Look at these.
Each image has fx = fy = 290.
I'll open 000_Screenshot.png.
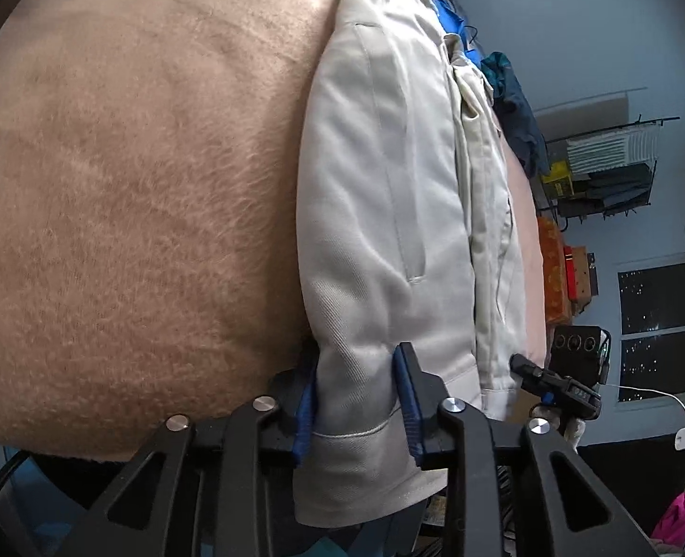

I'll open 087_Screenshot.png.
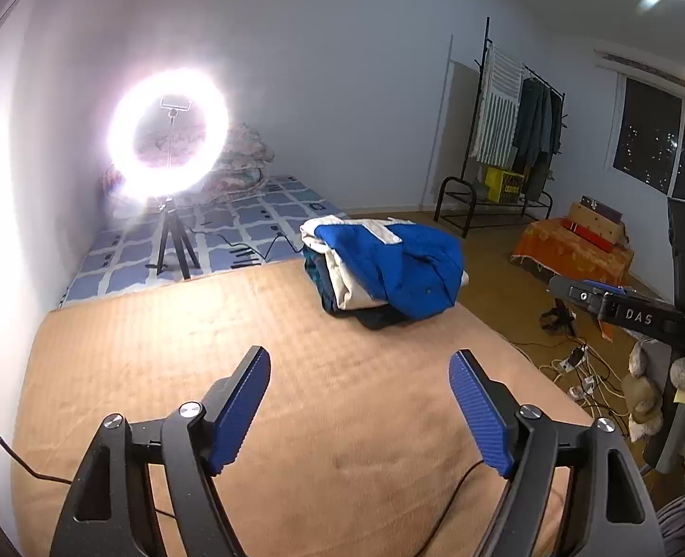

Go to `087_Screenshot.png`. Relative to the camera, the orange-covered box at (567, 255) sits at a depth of 137 cm.
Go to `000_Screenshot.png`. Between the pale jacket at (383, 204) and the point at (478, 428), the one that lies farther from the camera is the pale jacket at (383, 204).
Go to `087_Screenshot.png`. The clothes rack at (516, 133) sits 200 cm from the camera.
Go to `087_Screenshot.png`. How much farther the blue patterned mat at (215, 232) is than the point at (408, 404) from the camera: 50 cm.
